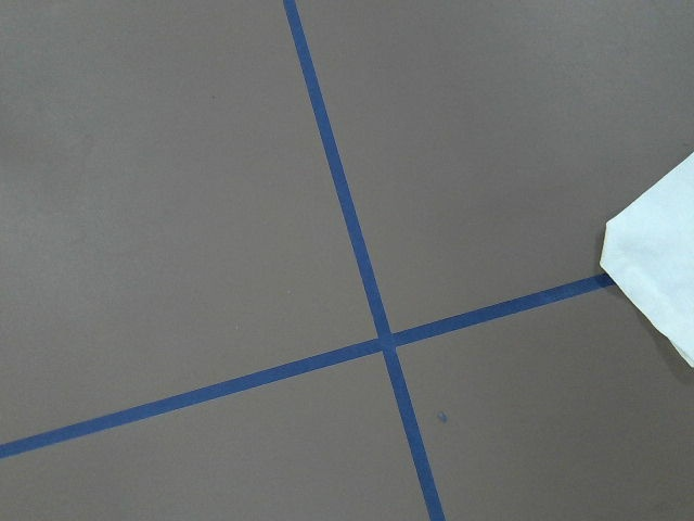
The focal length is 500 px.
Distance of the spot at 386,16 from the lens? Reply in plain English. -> Around 416 mm.
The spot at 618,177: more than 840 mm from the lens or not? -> no
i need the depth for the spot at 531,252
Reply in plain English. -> That's 374 mm.
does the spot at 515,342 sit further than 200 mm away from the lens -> yes
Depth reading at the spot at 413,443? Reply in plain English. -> About 358 mm from the camera.
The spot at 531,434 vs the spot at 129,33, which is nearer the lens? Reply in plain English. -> The spot at 531,434 is closer.
